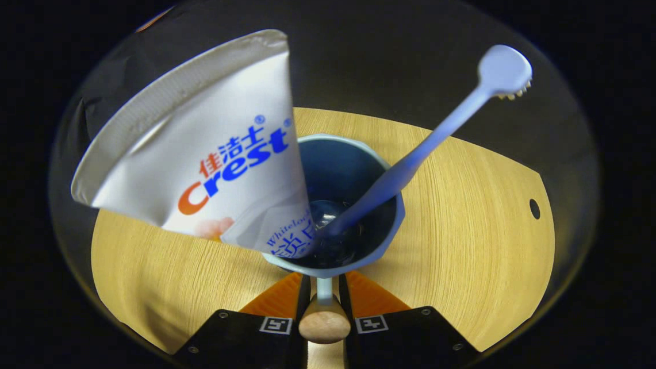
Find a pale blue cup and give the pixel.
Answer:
(349, 179)

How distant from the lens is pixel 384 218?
0.099 metres

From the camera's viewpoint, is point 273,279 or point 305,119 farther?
point 305,119

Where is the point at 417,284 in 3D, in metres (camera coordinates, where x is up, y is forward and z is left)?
(-0.149, 0.192, -0.121)

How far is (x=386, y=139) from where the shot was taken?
0.319 metres

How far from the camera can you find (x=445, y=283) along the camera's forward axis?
18.8 cm

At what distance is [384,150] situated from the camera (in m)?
0.305

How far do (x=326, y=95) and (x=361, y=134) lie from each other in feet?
0.354

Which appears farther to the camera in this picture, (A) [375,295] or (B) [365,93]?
(B) [365,93]

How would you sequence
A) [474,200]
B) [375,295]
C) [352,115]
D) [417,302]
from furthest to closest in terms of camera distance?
[352,115]
[474,200]
[417,302]
[375,295]

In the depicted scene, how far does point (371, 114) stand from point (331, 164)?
27.7 centimetres

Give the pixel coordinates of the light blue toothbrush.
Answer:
(429,143)

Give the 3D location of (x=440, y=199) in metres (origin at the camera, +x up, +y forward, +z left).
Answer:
(-0.027, 0.264, -0.185)

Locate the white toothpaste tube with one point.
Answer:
(210, 161)

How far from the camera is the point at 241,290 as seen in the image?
0.582 feet

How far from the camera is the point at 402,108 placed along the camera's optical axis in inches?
11.81

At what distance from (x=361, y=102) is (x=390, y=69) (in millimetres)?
101

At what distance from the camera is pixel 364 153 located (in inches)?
3.87

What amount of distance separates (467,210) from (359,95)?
0.301 meters

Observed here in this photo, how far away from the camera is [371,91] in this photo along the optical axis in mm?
278
